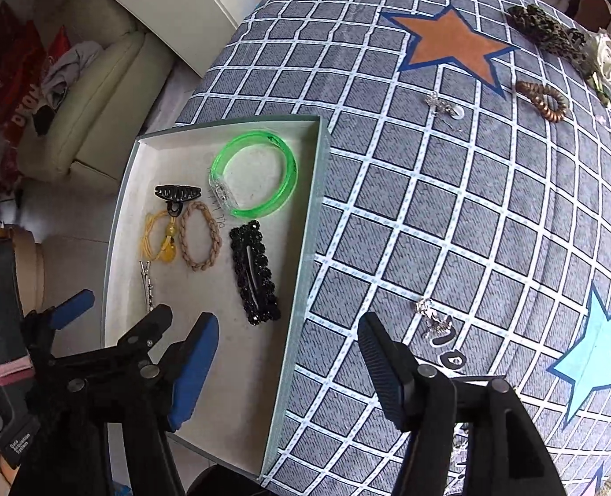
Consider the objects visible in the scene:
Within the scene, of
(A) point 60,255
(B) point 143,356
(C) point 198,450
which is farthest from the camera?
(A) point 60,255

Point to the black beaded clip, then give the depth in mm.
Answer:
[255,273], 211 mm

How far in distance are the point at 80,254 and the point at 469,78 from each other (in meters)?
1.736

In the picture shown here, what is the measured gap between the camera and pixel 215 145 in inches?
9.76

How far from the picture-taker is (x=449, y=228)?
0.185 meters

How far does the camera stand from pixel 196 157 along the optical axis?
254 mm

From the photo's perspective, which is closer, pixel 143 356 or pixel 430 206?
pixel 143 356

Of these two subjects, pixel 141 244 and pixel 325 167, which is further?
pixel 141 244

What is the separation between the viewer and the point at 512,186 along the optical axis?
0.172m

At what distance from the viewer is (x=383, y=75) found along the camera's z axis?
212mm

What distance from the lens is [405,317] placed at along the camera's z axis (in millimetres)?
187

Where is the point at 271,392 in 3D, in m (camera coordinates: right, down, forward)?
(-0.027, 0.122, 0.204)

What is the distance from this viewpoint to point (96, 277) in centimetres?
108.7

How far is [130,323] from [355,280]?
0.254 metres

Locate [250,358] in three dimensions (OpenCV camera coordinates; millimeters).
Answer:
(-45, 93, 212)

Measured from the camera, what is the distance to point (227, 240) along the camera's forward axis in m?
0.229

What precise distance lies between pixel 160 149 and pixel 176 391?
28.9 centimetres

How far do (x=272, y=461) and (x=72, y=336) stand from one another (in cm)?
168.2
